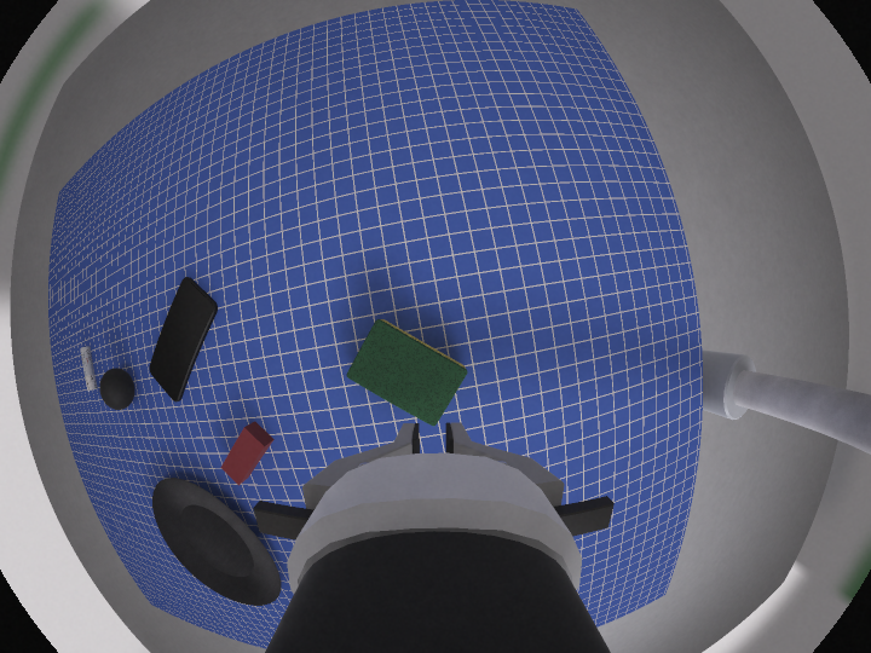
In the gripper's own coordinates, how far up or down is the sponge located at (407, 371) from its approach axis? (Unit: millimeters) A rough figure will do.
21 mm up

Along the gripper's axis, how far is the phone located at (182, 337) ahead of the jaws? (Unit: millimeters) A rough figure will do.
Approx. 126 mm

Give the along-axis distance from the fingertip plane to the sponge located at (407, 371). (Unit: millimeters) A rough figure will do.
Approx. 104 mm

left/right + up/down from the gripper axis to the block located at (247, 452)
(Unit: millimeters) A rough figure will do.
191 mm to the left / 71 mm down

